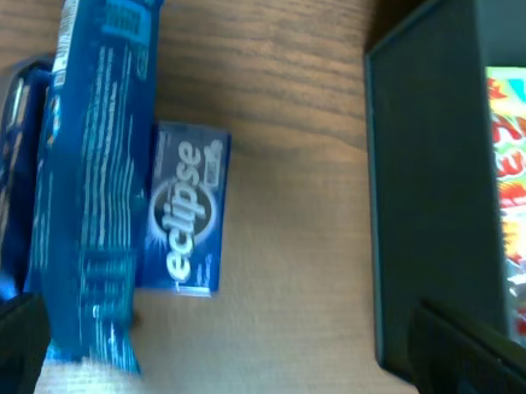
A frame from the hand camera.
- Tell me the width of the blue Eclipse gum pack at (191, 147) in the real world. Give it in centimeters. Round it.
- 3 cm.
- Along the viewing direction, how far away is the long blue wrapper at (92, 200)? Give it in centimeters. Round it.
- 16 cm.
- Work out how far the blue Eclipse gum pack at (191, 147) is from the camera's viewpoint. Give it in centimeters. Round it.
- 18 cm.
- What size is the blue Eclipse gum pack at (191, 147) along its longest edge? Give it in centimeters. Round it.
- 8 cm.
